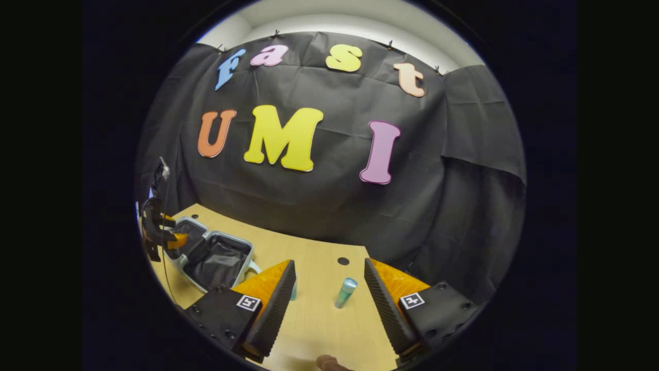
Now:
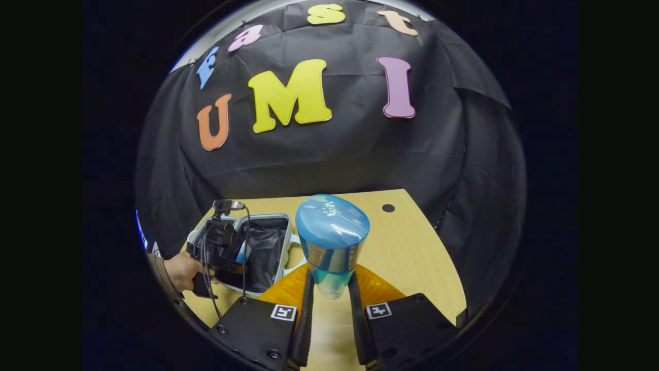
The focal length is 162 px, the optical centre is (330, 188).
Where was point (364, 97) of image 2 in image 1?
[346, 158]
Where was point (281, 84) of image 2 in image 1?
[279, 124]
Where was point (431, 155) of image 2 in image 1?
[397, 219]
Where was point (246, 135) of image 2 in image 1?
[236, 159]
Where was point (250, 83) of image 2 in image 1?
[254, 111]
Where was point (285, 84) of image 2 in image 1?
[282, 125]
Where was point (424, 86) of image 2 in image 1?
[409, 153]
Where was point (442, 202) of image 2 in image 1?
[403, 261]
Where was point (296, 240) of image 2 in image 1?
[254, 267]
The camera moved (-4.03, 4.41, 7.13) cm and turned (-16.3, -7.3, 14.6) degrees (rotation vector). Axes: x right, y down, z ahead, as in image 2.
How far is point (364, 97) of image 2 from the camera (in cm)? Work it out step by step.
Match in image 1: (346, 158)
Lens distortion: too large to triangulate
Depth by eye ≈ 53.7 cm
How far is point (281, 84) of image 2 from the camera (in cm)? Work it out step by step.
Match in image 1: (279, 124)
Lens distortion: too large to triangulate
Depth by eye ≈ 53.4 cm
